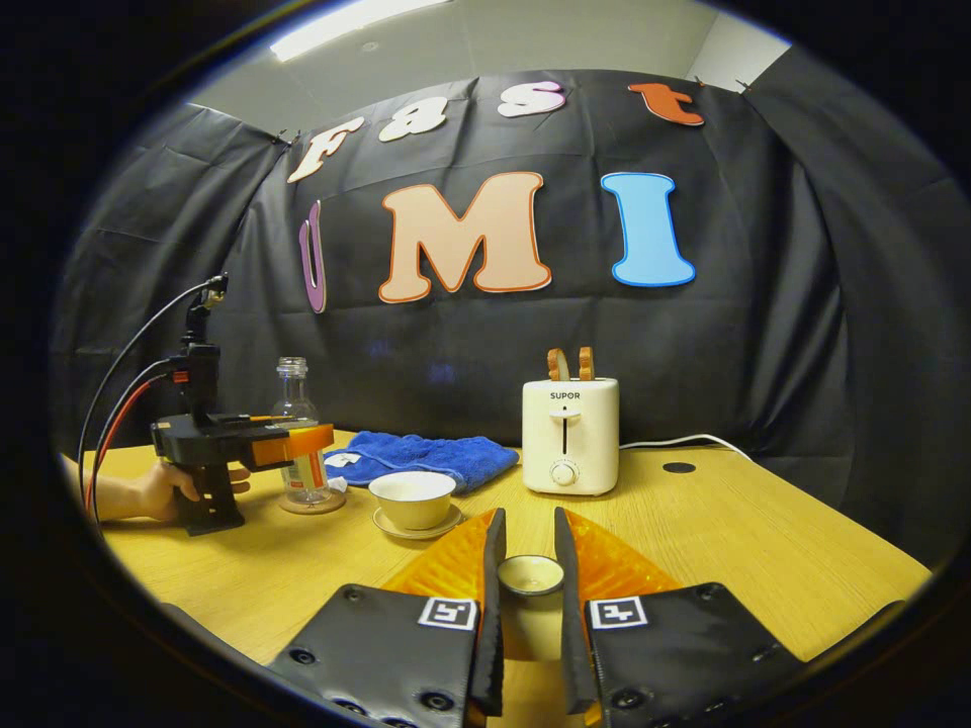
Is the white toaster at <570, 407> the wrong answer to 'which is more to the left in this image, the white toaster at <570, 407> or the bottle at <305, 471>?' yes
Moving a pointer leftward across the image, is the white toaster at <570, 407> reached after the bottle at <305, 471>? no
